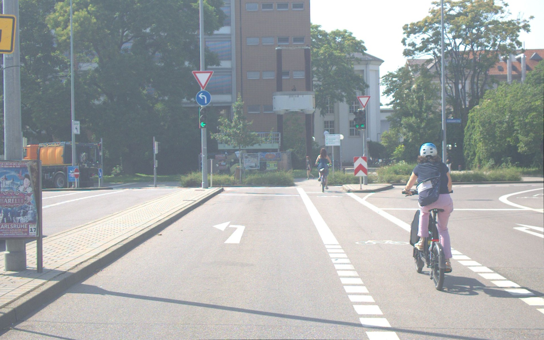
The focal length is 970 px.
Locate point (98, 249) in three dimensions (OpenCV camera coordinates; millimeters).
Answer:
(-2416, 1161, 13671)

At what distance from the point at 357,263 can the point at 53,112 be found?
61.8 meters

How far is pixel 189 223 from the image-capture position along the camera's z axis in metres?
20.0

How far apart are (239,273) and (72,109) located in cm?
6259

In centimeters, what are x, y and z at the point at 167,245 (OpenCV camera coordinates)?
(-166, 126, 1559)

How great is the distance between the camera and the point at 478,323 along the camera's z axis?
8.93 meters

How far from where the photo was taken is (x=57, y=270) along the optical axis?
11.2 m

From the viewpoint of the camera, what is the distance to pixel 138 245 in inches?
590

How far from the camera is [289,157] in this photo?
76.4m

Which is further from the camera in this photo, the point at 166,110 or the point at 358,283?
the point at 166,110

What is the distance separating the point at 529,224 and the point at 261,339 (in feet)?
45.2

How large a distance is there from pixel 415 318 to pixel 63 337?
3.26 metres

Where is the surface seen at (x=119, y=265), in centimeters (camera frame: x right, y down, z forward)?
(-200, 131, 1288)

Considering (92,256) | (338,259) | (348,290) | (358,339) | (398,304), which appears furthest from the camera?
(338,259)

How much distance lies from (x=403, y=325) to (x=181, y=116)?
2765 inches

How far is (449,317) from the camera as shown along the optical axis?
9.25m

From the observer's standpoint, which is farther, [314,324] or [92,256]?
[92,256]

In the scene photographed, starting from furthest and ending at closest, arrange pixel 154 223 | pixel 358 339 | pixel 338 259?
pixel 154 223, pixel 338 259, pixel 358 339

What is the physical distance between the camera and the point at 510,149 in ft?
256

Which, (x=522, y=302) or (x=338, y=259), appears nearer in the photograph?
(x=522, y=302)

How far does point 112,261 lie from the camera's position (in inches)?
503

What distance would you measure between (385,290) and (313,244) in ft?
16.8

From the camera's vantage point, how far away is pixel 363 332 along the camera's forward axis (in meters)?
8.40
